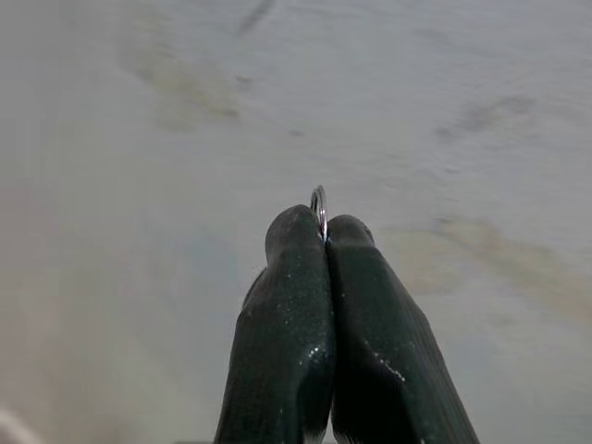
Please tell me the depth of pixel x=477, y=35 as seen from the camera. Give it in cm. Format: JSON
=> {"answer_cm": 20.1}
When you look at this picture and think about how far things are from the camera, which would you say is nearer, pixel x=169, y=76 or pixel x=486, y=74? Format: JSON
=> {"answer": "pixel x=486, y=74"}
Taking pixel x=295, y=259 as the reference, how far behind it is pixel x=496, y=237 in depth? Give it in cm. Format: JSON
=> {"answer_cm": 16.4}
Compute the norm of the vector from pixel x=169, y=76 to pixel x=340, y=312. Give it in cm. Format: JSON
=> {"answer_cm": 28.2}
